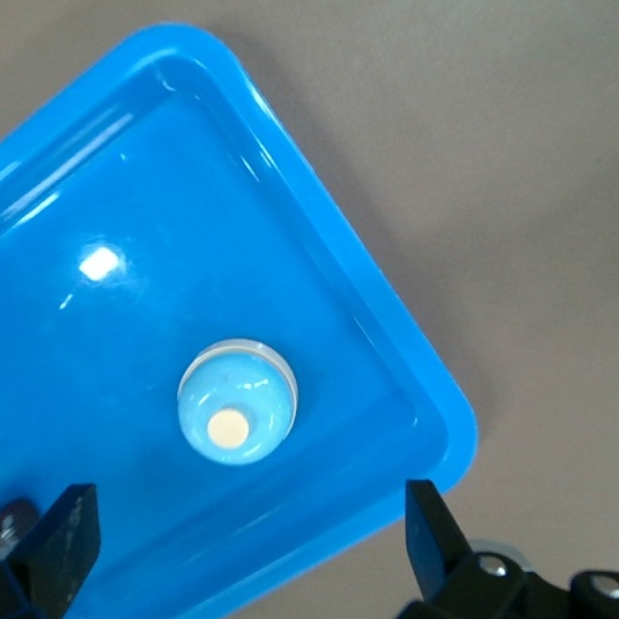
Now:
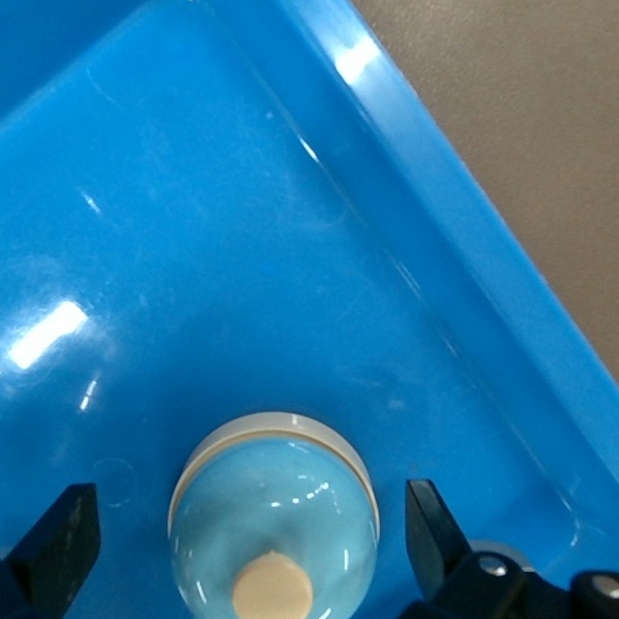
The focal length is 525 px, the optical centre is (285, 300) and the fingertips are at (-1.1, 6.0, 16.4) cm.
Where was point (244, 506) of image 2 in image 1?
[218, 385]
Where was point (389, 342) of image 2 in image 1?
[311, 302]
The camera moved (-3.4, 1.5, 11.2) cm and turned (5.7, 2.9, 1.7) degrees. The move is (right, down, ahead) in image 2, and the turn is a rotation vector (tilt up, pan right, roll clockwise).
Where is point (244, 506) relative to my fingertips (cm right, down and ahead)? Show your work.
Same point in image 1: (218, 385)
Lens distortion: small
Without the rotation = (218, 385) rotated by (-5.7, -2.9, -1.7) degrees = (192, 443)
Parallax in y = 443 − 506 = -63 px
Pixels from centre = 443 − 300 = 143 px
Depth = (focal length × move down − pixels from centre × move ahead) ÷ parallax = (525 × 1.5 − 143 × 11.2) ÷ (-63) = (787.5 − 1601.6) ÷ (-63) = -814.1 ÷ (-63) = 12.9 cm
Right of the camera = (x − centre x) × depth ÷ focal length = (244 − 285) × 12.9 ÷ 525 = -1.0 cm
Down from the camera = (y − centre y) × depth ÷ focal length = (506 − 300) × 12.9 ÷ 525 = 5.1 cm
Offset = (right, down, depth) − fingertips = (-1.0, 5.1, 12.9) − (-1.1, 6.0, 16.4) = (0.1, -0.9, -3.5) cm
Between the fingers? maybe
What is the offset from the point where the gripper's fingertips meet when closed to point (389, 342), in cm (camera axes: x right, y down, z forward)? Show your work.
Same point in image 1: (311, 302)
Lens distortion: small
Without the rotation = (311, 302) rotated by (-5.7, -2.9, -1.7) degrees = (285, 354)
Parallax in x = 285 − 389 = -104 px
Pixels from centre = 285 − 285 = 0 px
Depth = (focal length × move right − pixels from centre × move ahead) ÷ parallax = (525 × (-3.4) − 0 × 11.2) ÷ (-104) = (-1785 − 0) ÷ (-104) = -1785 ÷ (-104) = 17.2 cm
Right of the camera = (x − centre x) × depth ÷ focal length = (389 − 285) × 17.2 ÷ 525 = 3.4 cm
Down from the camera = (y − centre y) × depth ÷ focal length = (342 − 300) × 17.2 ÷ 525 = 1.4 cm
Offset = (right, down, depth) − fingertips = (3.4, 1.4, 17.2) − (-1.1, 6.0, 16.4) = (4.5, -4.6, 0.8) cm
Between the fingers? no
